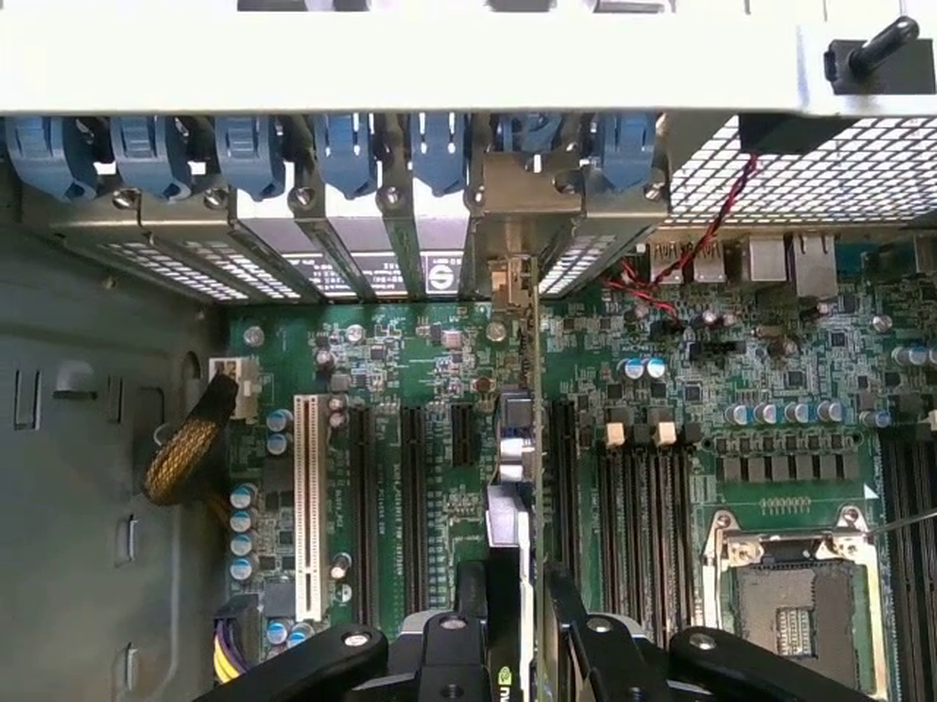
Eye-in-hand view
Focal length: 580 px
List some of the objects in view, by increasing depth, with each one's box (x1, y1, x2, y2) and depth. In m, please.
- blue plastic clip: [6, 117, 98, 202]; 0.116 m
- blue plastic clip: [110, 116, 192, 200]; 0.117 m
- blue plastic clip: [215, 116, 285, 202]; 0.119 m
- blue plastic clip: [410, 113, 468, 196]; 0.120 m
- blue plastic clip: [310, 113, 378, 199]; 0.120 m
- blue plastic clip: [594, 113, 656, 192]; 0.121 m
- blue plastic clip: [514, 113, 562, 154]; 0.123 m
- red wire: [606, 154, 757, 317]; 0.131 m
- blue capacitor: [266, 622, 290, 645]; 0.221 m
- white PCI slot: [293, 395, 329, 622]; 0.225 m
- blue capacitor: [265, 408, 293, 433]; 0.231 m
- black memory slot: [400, 407, 429, 614]; 0.233 m
- black memory slot: [348, 407, 379, 626]; 0.234 m
- black memory slot: [621, 450, 647, 623]; 0.236 m
- blue capacitor: [616, 358, 644, 380]; 0.236 m
- black memory slot: [549, 399, 580, 585]; 0.238 m
- black memory slot: [671, 450, 694, 630]; 0.238 m
- black memory slot: [597, 448, 624, 613]; 0.239 m
- green motherboard: [227, 268, 937, 699]; 0.242 m
- black memory slot: [880, 430, 937, 701]; 0.244 m

